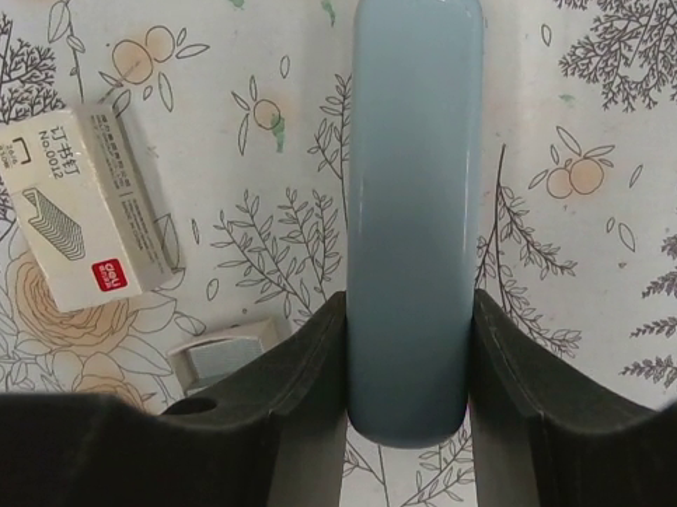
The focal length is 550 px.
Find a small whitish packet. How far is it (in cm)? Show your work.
Position in the image: (65, 161)
Edge pixels: (45, 113), (116, 299)
Apparent span = √((116 − 45)² + (299 − 113)²) = 199 px
Real span ≈ 5.3 cm
Depth = focal length × real span ÷ apparent span = 550 × 5.3 ÷ 199 = 14.6 cm
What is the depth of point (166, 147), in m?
0.163
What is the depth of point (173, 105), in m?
0.160
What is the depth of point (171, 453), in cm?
4.5
